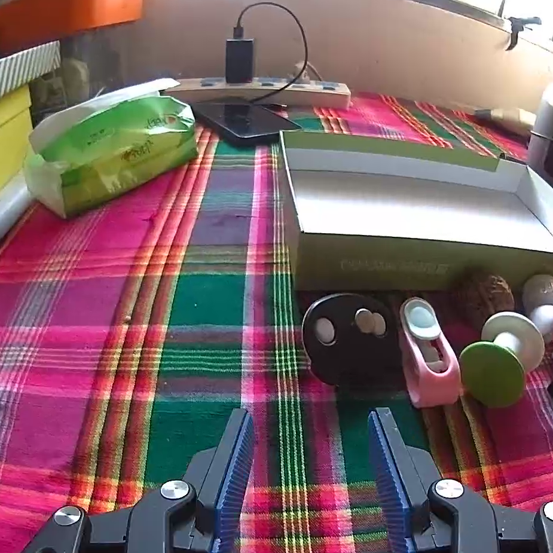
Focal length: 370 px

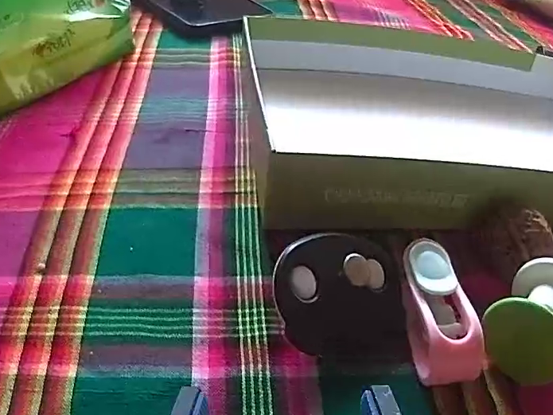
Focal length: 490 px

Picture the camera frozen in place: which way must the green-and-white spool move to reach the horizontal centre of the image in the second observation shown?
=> left
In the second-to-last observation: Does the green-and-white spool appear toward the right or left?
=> right
